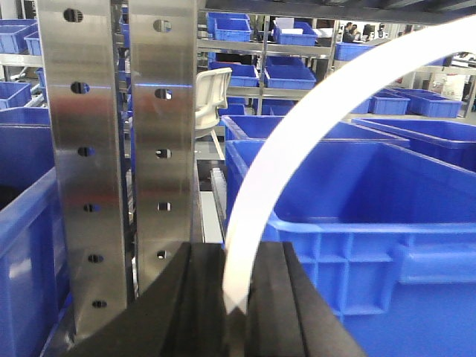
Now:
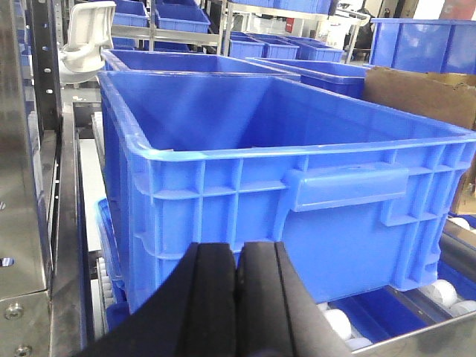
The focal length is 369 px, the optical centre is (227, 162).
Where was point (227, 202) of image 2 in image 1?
[338, 269]
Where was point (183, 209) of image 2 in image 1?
hidden
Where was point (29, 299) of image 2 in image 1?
hidden
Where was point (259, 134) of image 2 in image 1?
[367, 196]
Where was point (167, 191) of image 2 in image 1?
hidden
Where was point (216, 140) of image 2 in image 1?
[323, 200]
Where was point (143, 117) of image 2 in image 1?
hidden
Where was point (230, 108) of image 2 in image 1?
[337, 172]
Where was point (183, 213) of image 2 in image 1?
hidden
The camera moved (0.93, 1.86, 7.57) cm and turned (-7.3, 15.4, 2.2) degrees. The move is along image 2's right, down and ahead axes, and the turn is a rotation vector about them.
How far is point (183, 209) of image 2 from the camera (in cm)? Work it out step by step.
Same point in image 1: hidden, so can't triangulate
Estimated depth ≈ 26.1 cm
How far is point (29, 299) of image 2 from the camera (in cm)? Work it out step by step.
Same point in image 1: hidden, so can't triangulate
Estimated depth ≈ 32.4 cm
